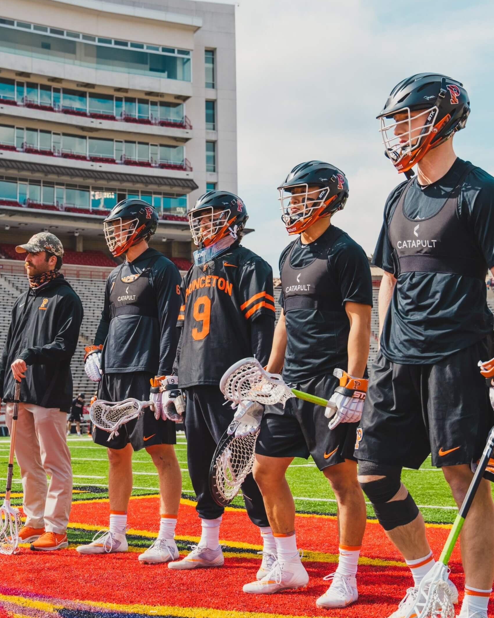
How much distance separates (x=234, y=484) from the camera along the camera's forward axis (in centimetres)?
451

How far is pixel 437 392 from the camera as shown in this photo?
3.25 meters

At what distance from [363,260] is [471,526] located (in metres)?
1.74

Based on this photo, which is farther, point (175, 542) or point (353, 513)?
point (175, 542)

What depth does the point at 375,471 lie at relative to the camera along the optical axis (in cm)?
341

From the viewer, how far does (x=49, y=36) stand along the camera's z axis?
50.5 metres

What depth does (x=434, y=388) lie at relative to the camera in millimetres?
3267

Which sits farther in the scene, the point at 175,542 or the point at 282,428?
the point at 175,542

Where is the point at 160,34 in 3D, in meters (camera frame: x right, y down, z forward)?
(-5.97, -18.94, 53.62)

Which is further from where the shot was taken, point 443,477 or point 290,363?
point 443,477

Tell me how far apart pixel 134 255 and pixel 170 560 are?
2367mm

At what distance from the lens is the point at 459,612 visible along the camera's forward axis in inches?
143

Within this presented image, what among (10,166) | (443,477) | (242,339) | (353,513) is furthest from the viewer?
(10,166)

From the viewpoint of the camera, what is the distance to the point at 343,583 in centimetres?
396

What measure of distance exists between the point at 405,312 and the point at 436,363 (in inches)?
12.0

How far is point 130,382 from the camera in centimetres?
577

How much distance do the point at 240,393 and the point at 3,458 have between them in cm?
1244

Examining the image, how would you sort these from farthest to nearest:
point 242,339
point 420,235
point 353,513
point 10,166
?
1. point 10,166
2. point 242,339
3. point 353,513
4. point 420,235

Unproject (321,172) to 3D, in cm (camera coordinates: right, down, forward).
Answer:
(44, -80, 453)

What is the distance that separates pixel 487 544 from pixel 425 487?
21.9 ft

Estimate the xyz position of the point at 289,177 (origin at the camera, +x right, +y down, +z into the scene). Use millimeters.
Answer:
(255, -779, 4566)

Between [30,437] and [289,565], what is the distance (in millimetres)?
2803

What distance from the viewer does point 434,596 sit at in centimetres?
295
